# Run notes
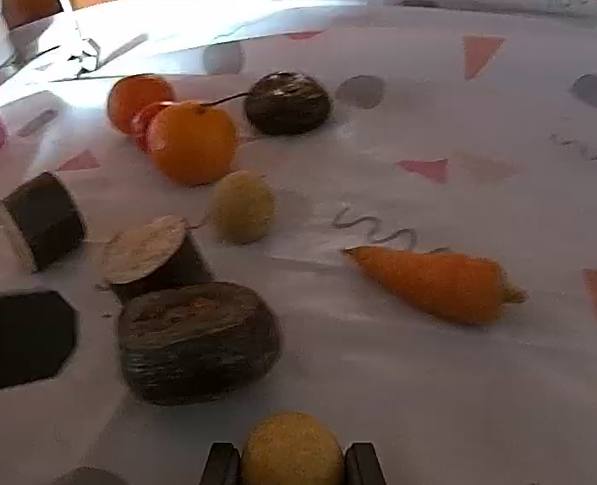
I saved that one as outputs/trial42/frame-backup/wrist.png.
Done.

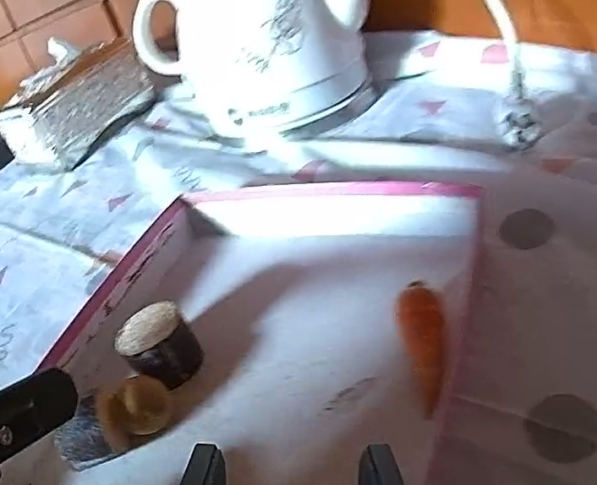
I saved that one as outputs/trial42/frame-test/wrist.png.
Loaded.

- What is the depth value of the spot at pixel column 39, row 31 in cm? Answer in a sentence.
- I'd say 87.6 centimetres.
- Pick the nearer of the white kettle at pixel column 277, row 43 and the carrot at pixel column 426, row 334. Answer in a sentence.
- The closer one is the carrot.
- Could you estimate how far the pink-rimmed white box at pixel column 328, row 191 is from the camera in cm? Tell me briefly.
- Estimated at 28.3 centimetres.
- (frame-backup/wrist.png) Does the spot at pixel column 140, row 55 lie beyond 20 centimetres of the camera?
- yes
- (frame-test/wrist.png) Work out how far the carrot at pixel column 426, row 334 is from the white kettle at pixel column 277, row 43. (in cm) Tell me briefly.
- roughly 25.9 centimetres
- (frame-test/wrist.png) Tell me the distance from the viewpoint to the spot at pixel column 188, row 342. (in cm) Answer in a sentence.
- The depth is 23.0 centimetres.
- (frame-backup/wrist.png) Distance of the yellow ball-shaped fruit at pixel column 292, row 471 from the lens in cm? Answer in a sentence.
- Its depth is about 10.0 centimetres.
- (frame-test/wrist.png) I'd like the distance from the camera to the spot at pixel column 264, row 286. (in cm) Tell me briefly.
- Approximately 27.2 centimetres.
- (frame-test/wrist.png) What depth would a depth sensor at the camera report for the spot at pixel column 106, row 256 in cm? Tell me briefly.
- Roughly 35.5 centimetres.
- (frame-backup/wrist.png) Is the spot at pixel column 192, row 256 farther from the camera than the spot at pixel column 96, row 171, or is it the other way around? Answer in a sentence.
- The spot at pixel column 96, row 171 is further away.
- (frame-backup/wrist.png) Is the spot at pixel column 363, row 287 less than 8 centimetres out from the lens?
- no
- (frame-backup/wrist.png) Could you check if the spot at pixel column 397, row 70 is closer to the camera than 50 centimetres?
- yes
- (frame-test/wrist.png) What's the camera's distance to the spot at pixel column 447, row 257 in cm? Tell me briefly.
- 25.0 centimetres, roughly.
